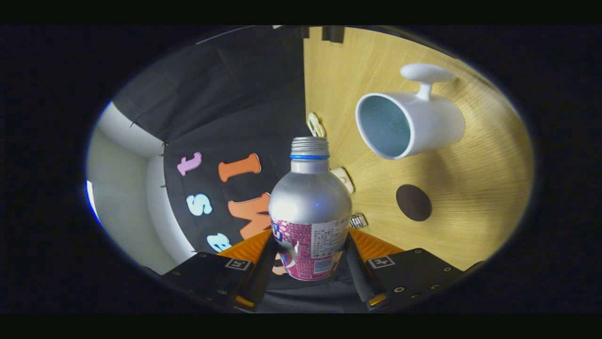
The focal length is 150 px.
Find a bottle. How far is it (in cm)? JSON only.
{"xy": [310, 199], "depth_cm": 9.3}
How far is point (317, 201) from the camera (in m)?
0.092
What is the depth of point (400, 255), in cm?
6.7
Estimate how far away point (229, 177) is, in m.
0.696
